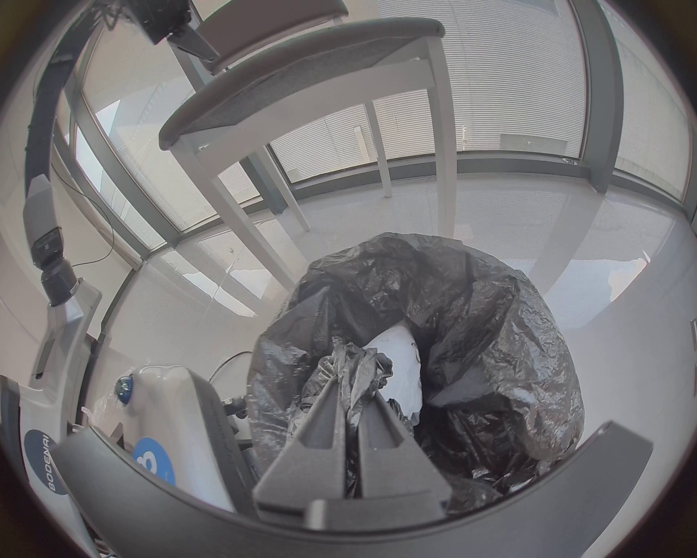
how far away is the spot at (194,179) from the spot at (191,321)
(Unit: centimetres)

67.7 centimeters.

Is the spot at (187,211) out past 60 centimeters from the camera? Answer yes or no.

Yes.

which one closer to camera, the spot at (264,413) or the spot at (473,132)?

The spot at (264,413).

Find the distance between the spot at (471,229) and the camera. (Unit: centimetres)

44.9 centimeters.

Estimate how far from the lens the spot at (191,321) is. (Unit: centimetres)

60.8 centimeters.

Which is the more faraway one, the spot at (194,179) or the spot at (456,311)?

The spot at (194,179).

